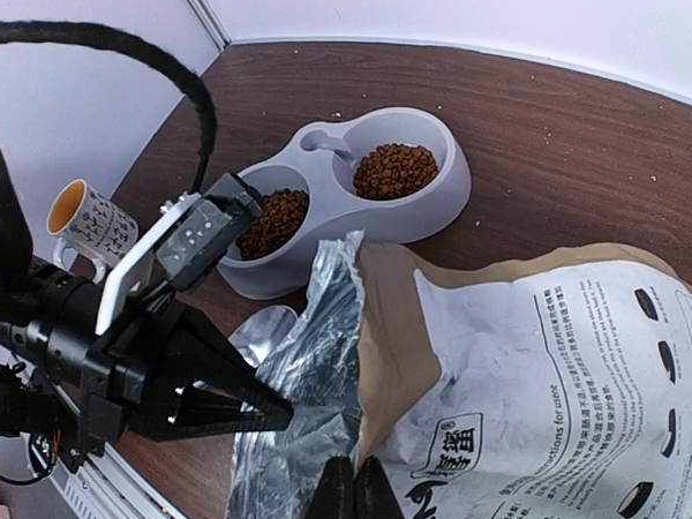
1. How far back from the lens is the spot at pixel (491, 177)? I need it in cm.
40.3
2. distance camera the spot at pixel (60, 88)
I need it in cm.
49.7
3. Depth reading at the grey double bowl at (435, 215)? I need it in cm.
37.9
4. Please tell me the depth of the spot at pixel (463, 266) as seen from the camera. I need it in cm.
37.0
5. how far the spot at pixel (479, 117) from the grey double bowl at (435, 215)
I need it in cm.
16.7
